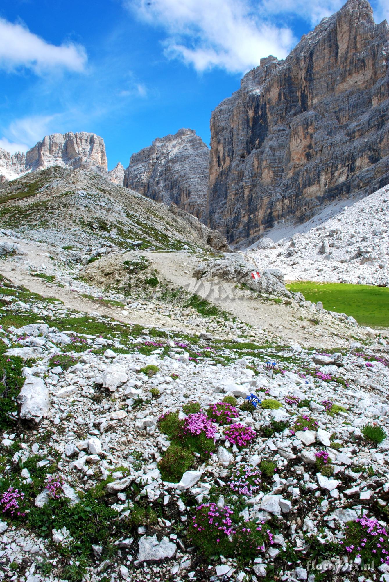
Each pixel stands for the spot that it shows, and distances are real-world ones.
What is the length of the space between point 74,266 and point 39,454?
34855mm

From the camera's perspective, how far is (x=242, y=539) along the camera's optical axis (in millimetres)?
5859

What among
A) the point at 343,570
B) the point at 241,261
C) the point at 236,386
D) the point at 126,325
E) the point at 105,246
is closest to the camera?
the point at 343,570

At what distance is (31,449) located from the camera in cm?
749

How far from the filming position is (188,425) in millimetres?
8336

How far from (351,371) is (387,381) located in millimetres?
1464

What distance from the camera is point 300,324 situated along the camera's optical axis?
81.9 ft

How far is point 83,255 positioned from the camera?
143 ft

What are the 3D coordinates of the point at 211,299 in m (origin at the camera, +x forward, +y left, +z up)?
(27.33, -1.58, -0.83)

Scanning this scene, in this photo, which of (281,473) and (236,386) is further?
(236,386)

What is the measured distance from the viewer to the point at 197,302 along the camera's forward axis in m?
27.1

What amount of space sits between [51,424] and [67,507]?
2531 mm

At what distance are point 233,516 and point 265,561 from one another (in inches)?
35.6

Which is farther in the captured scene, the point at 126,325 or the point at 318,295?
the point at 318,295

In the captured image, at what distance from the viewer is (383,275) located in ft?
245

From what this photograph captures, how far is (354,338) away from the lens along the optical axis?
80.7 ft

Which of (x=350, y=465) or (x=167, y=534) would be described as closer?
(x=167, y=534)

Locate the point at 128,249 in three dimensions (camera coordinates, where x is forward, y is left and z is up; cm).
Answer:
(5147, 1167, 738)

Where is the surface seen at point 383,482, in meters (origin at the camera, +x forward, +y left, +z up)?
(6.71, -4.35, -4.42)

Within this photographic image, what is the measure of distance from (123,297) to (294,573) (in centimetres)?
2572

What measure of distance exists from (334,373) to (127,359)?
935 cm

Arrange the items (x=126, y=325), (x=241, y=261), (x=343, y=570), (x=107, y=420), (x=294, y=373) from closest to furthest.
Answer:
(x=343, y=570)
(x=107, y=420)
(x=294, y=373)
(x=126, y=325)
(x=241, y=261)

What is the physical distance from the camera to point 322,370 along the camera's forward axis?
44.3 feet
